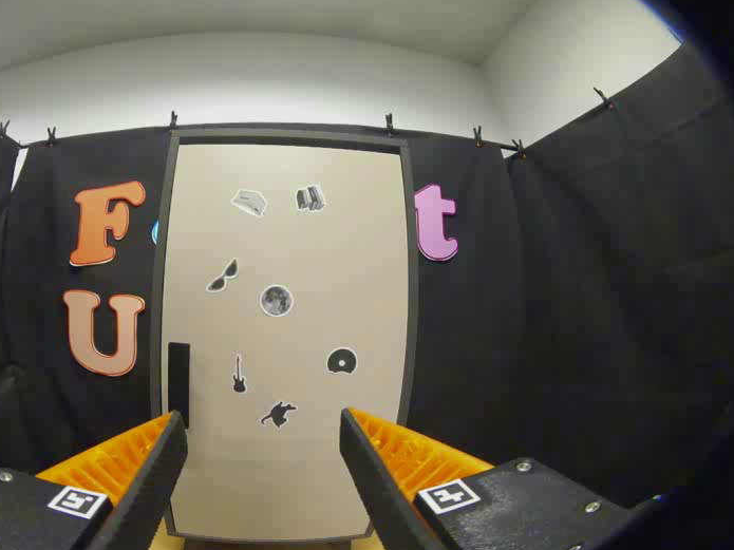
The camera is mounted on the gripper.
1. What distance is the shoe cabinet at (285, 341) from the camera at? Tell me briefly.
Approximately 44.2 centimeters.
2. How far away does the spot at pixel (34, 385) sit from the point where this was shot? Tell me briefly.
Estimated at 65.6 centimeters.
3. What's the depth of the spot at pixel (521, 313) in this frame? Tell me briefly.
Approximately 115.5 centimeters.
